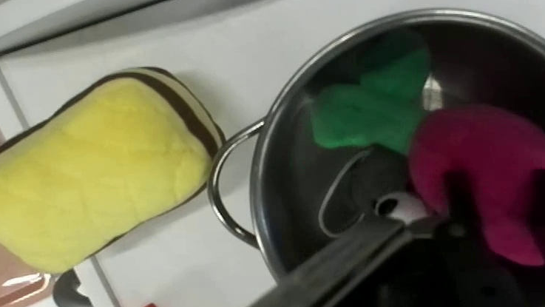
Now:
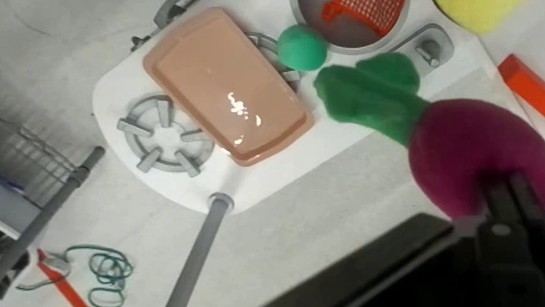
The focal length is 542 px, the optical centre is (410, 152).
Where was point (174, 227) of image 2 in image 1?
out of view
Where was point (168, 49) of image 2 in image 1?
out of view
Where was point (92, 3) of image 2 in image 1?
out of view
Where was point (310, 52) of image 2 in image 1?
hidden
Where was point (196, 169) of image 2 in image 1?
out of view
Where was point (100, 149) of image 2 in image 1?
out of view
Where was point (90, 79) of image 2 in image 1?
out of view
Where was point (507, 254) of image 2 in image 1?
on the gripper
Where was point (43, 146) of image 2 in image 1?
out of view
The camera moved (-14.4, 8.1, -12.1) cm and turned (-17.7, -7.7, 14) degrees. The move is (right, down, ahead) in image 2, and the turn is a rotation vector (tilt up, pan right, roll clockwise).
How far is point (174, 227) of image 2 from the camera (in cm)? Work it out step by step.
Same point in image 1: out of view, so can't triangulate
Estimated depth: about 149.7 cm
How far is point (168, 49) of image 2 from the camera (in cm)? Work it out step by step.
Same point in image 1: out of view, so can't triangulate
Estimated depth: about 74.8 cm
